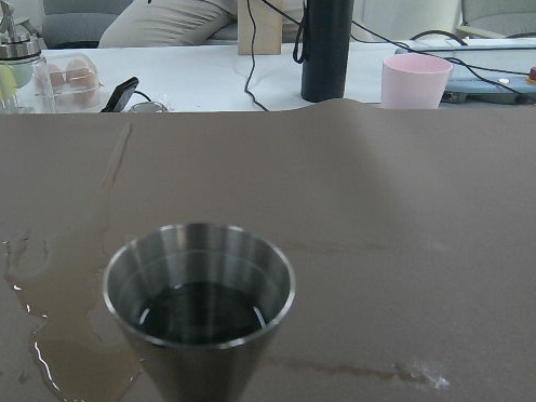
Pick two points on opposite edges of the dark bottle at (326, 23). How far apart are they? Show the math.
Actual size ≈ 6.9 cm
Edges: (305, 22), (350, 26)
Size in the image = sqrt((350 - 305)^2 + (26 - 22)^2) = 45 px
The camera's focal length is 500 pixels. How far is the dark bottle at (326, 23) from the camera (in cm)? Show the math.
Distance = focal length * actual size / size in the image = 500 * 6.9 / 45 = 76.7 cm
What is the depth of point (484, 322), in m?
0.265
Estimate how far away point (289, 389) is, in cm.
23.5
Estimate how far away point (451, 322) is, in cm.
26.6
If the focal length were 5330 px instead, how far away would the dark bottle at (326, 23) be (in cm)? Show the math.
Distance = focal length * actual size / size in the image = 5330 * 6.9 / 45 = 817.3 cm
